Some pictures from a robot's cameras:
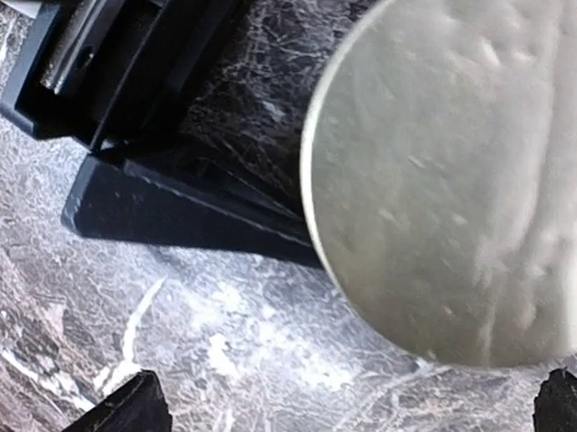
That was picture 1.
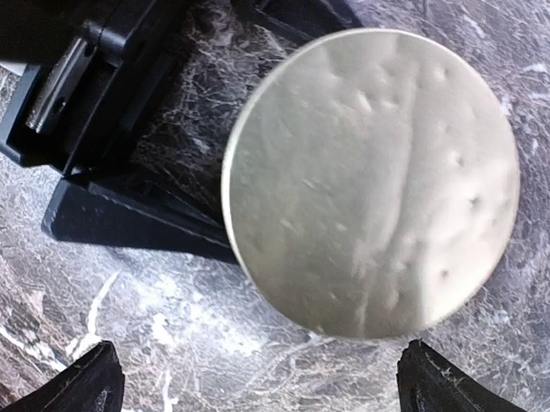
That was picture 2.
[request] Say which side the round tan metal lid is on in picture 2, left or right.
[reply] right
